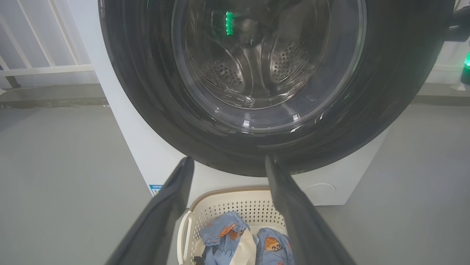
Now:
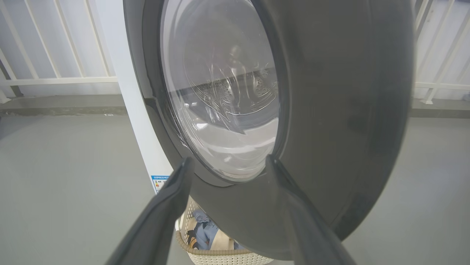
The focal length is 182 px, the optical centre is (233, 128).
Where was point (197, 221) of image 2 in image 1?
[206, 245]
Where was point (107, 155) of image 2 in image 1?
[106, 153]
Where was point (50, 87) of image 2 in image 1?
[46, 77]
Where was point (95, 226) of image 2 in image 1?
[89, 240]
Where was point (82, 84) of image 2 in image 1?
[78, 73]
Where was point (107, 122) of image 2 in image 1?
[106, 113]
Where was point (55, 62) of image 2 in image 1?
[47, 49]
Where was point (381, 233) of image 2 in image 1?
[423, 253]
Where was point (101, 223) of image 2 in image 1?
[97, 236]
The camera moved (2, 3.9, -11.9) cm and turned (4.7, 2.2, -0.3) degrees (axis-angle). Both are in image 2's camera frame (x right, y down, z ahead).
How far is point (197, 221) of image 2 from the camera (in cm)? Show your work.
Match in image 1: (206, 245)
Lens distortion: small
Corrected for the turn = (206, 245) rotated by (-4.7, -2.2, 0.3) degrees = (196, 268)
Disparity in y = 268 - 221 = 47 px
Pixels from centre = 268 - 128 = 140 px
Depth = (focal length * move down - pixels from centre * move ahead) / disparity = (182 * 3.9 - 140 * (-11.9)) / 47 = (709.8 - (-1666)) / 47 = 2375.8 / 47 = 50.5 cm
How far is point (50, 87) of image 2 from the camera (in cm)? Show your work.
Match in image 1: (46, 77)
Lens distortion: too large to triangulate
Estimated depth ≈ 125.0 cm
